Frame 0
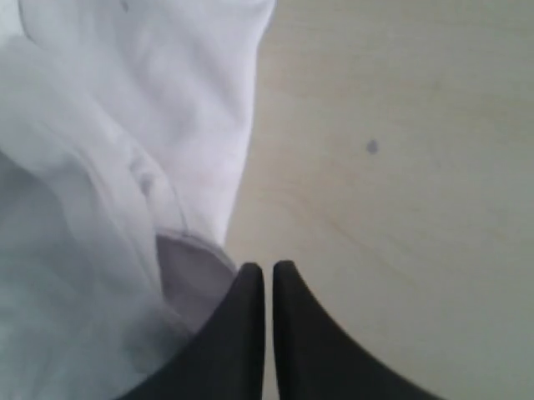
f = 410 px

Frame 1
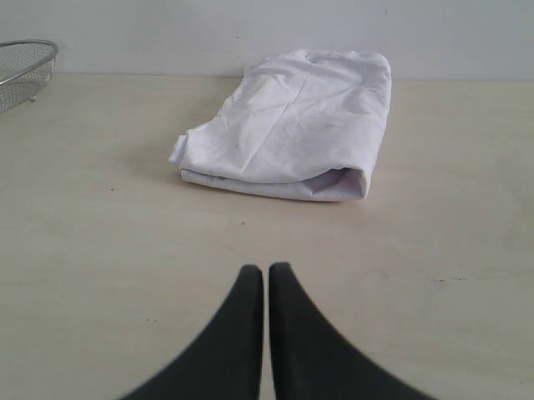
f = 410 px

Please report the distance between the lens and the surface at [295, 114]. 50.8 centimetres
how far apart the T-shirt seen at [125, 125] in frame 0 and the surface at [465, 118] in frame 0 13.3 centimetres
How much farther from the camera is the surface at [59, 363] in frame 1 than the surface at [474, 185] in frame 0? 14.8 centimetres
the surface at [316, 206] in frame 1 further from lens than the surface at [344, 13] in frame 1 nope
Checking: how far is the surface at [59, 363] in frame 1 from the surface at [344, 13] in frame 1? 54.3 centimetres
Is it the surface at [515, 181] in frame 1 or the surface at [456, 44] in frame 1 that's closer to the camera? the surface at [515, 181] in frame 1
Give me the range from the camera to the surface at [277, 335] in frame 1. 8.8 centimetres
